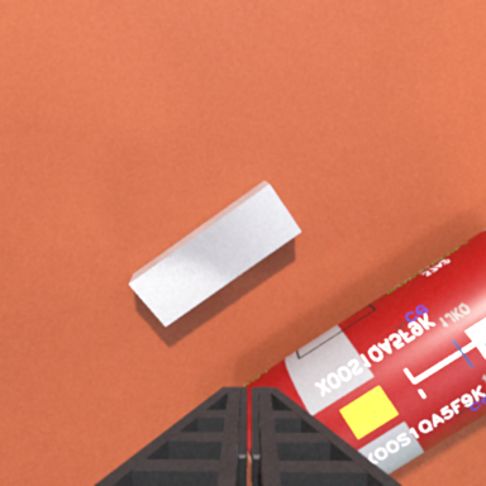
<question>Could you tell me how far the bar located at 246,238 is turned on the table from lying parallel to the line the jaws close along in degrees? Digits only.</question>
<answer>35</answer>
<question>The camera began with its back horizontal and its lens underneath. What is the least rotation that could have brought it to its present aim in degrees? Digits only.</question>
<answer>17</answer>
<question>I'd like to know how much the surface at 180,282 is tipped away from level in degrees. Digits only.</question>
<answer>0</answer>
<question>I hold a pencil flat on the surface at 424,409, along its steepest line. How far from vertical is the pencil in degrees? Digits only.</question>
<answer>80</answer>
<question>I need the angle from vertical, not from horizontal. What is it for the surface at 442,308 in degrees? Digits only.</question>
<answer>29</answer>
